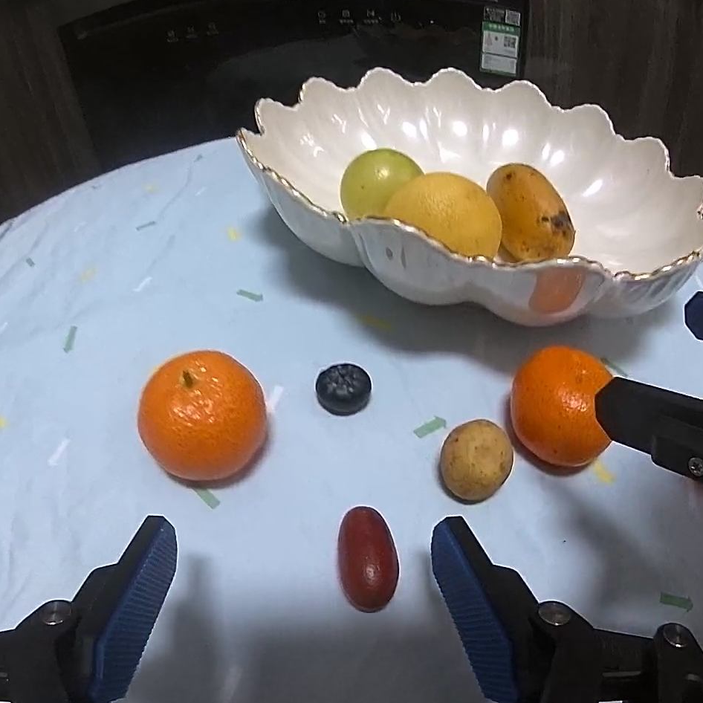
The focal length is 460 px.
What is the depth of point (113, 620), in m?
0.074
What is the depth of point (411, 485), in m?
0.158
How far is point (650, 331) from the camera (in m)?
0.192
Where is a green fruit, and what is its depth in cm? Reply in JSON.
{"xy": [375, 172], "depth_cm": 20.9}
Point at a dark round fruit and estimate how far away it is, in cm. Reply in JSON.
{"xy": [342, 387], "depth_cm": 17.5}
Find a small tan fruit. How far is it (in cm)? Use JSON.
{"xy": [475, 455], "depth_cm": 14.1}
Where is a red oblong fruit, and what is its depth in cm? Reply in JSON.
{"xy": [367, 558], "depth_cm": 12.9}
